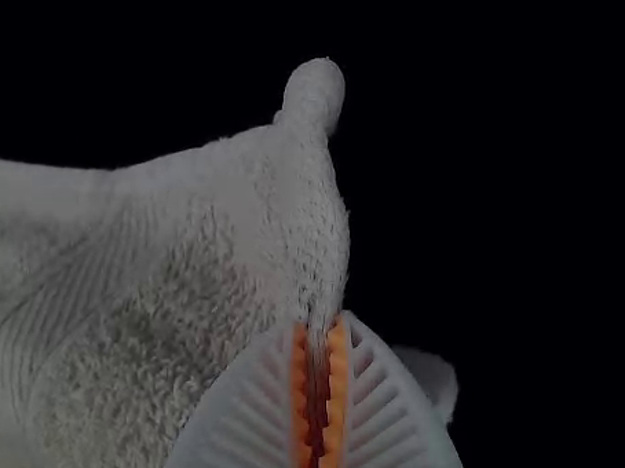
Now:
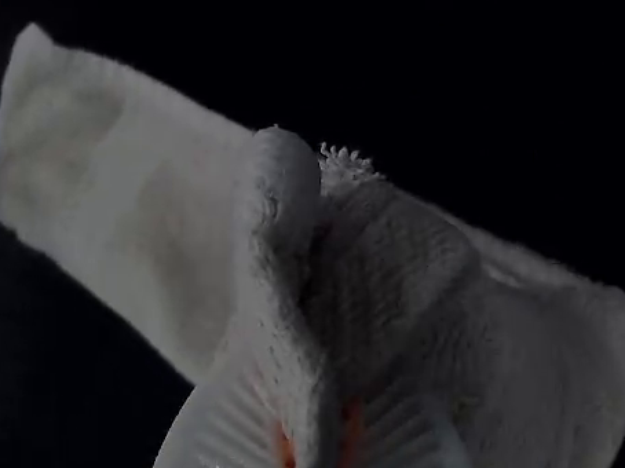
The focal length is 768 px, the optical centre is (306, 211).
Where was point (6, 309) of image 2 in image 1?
out of view
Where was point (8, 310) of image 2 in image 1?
out of view
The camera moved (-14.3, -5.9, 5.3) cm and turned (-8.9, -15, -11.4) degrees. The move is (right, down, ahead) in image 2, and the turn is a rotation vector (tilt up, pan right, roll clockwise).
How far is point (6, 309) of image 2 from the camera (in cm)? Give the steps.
Match in image 1: out of view, so can't triangulate
Estimated depth ≈ 35.3 cm
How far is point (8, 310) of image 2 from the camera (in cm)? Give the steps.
Match in image 1: out of view, so can't triangulate
Estimated depth ≈ 35.2 cm
